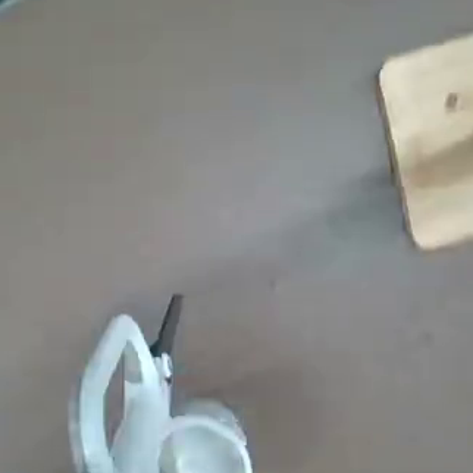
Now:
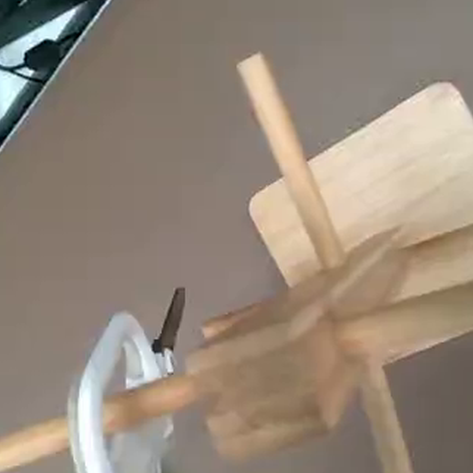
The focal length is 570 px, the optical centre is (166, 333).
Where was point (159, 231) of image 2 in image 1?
[273, 73]
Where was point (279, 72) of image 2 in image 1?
out of view
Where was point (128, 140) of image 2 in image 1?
out of view
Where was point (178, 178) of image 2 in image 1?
[309, 26]
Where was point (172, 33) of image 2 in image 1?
out of view
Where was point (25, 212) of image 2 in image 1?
[119, 14]
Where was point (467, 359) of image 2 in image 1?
out of view
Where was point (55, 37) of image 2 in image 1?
out of view
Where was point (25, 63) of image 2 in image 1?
out of view
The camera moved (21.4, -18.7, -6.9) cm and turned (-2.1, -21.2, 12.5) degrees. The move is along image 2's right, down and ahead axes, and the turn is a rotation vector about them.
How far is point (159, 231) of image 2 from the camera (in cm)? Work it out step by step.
Match in image 1: (273, 73)
Lens distortion: small
Without the rotation = (273, 73) rotated by (2.1, 21.2, -12.5) degrees = (446, -35)
Shift in x = 446 − 159 = 287 px
Pixels from centre = 446 − 166 = 280 px
Depth = (focal length × move right − pixels from centre × move ahead) / shift = (570 × 21.4 − 280 × (-6.9)) / 287 = (12198 − (-1932)) / 287 = 14130 / 287 = 49.2 cm
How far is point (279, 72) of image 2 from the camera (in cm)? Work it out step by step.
Match in image 1: out of view, so can't triangulate
Depth by eye ≈ 42.0 cm
